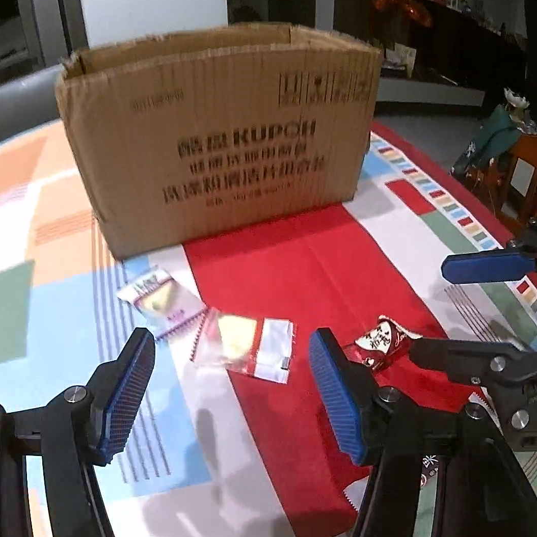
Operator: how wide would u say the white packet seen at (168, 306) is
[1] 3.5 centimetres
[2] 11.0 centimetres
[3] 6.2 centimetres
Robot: 1
